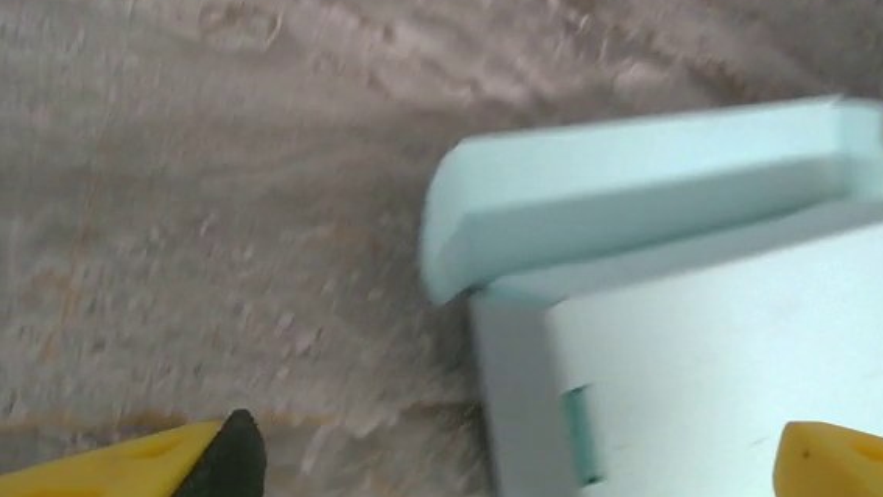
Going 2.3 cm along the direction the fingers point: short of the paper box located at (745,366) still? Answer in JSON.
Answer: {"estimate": true}
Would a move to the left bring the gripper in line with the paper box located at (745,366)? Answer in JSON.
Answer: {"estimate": false}
